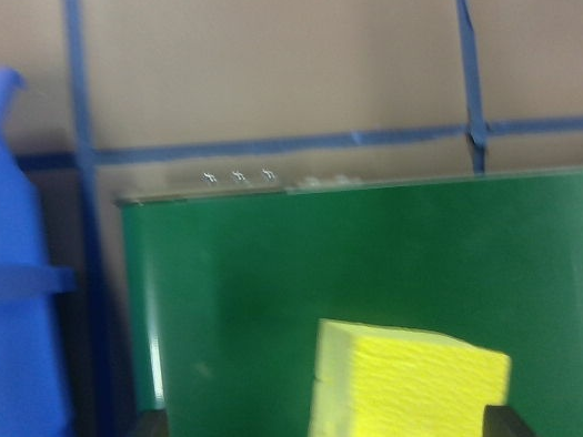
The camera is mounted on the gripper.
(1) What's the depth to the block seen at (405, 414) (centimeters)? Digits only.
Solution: 19.2
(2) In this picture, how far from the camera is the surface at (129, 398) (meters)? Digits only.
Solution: 0.315
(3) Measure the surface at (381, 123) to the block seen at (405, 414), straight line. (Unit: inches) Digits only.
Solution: 8.2
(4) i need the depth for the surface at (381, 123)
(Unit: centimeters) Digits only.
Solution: 34.7
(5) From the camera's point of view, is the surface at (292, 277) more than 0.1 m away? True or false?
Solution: true
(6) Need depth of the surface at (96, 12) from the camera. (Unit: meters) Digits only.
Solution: 0.339
